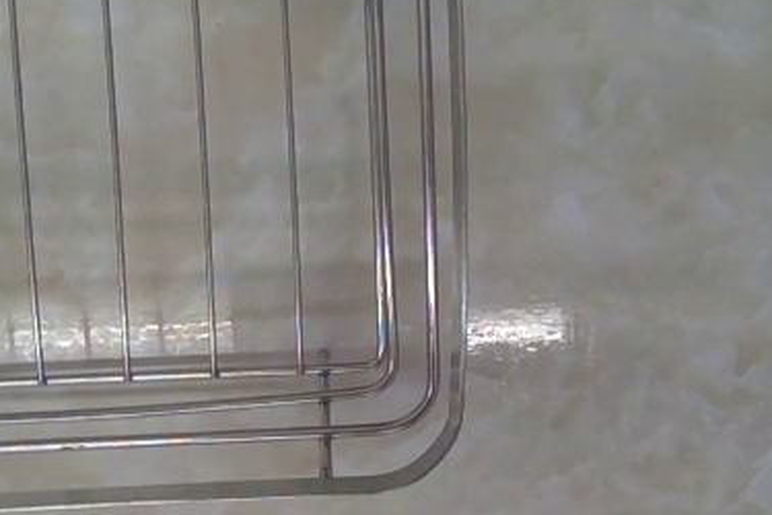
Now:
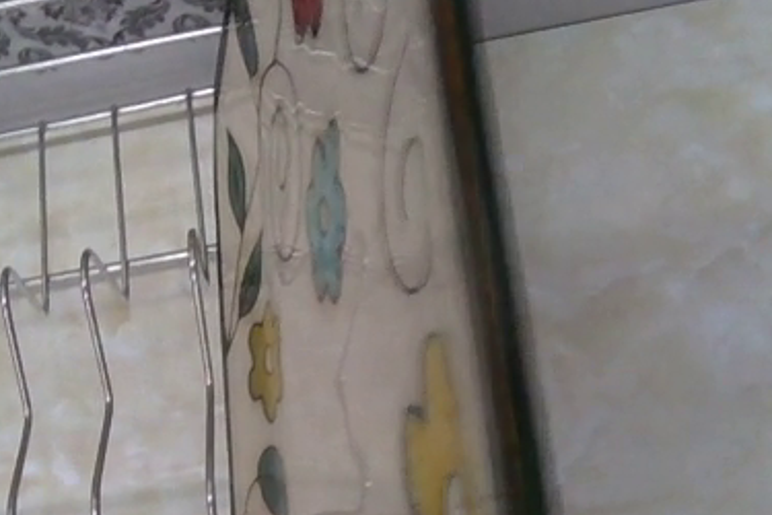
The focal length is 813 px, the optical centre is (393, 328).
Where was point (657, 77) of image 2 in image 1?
out of view
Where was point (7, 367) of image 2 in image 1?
out of view
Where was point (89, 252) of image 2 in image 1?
out of view
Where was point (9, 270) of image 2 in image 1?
out of view
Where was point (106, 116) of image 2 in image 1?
out of view
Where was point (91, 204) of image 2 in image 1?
out of view
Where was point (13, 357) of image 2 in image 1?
out of view
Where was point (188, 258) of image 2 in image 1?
out of view
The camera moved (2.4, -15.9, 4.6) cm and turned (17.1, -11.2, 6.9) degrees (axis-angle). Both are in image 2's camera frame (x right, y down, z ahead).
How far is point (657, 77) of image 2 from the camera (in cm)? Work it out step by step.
Match in image 1: out of view, so can't triangulate
Estimated depth ≈ 30.5 cm
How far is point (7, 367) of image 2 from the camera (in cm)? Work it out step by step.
Match in image 1: out of view, so can't triangulate
Estimated depth ≈ 31.7 cm
